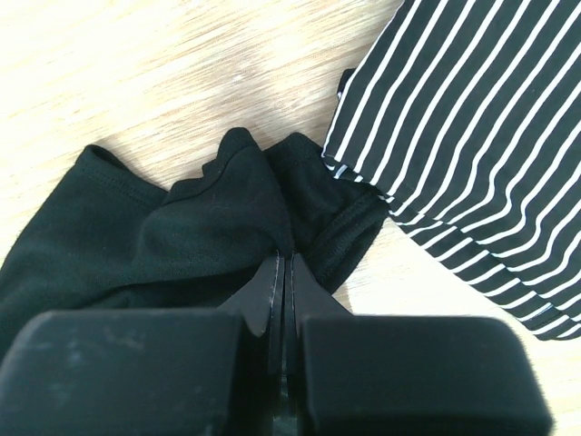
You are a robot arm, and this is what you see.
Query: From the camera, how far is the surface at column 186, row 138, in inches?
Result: 7.6 inches
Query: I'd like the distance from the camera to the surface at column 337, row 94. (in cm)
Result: 17.6 centimeters
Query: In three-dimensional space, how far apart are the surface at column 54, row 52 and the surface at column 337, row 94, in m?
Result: 0.153 meters
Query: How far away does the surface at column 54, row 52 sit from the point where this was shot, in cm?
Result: 18.9 centimeters
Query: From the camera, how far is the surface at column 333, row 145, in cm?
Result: 15.7 centimeters
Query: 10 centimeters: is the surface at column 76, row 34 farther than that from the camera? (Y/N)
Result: Y
